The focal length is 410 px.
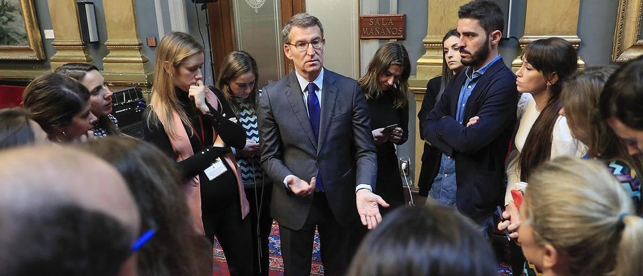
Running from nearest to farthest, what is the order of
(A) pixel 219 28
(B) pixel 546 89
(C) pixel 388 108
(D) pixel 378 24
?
1. (B) pixel 546 89
2. (C) pixel 388 108
3. (D) pixel 378 24
4. (A) pixel 219 28

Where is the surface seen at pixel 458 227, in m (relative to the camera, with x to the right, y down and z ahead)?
(0.24, 0.16, 0.72)

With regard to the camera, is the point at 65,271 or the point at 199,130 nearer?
the point at 65,271

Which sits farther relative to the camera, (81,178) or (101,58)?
(101,58)

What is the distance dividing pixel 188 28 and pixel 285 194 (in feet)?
10.8

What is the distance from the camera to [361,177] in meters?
1.89

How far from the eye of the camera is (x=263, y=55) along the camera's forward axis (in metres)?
4.61

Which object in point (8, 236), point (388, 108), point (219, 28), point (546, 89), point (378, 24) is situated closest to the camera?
point (8, 236)

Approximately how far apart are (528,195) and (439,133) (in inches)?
41.2

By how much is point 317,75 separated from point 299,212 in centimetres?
65

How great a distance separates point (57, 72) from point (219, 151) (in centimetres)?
82

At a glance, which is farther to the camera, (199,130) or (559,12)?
(559,12)

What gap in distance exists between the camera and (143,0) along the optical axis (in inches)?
176

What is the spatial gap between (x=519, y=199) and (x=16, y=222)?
1.50 metres

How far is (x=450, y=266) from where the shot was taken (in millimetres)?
667

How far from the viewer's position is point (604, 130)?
1354 mm

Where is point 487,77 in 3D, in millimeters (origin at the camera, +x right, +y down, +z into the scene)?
(801, -294, 1973)

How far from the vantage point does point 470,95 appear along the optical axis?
6.68ft

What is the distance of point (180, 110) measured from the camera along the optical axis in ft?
6.23

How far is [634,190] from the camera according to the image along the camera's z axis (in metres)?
1.17

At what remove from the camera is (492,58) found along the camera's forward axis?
205cm

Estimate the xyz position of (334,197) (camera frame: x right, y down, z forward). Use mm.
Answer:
(59, 280, 1916)

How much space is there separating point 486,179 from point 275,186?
1029mm
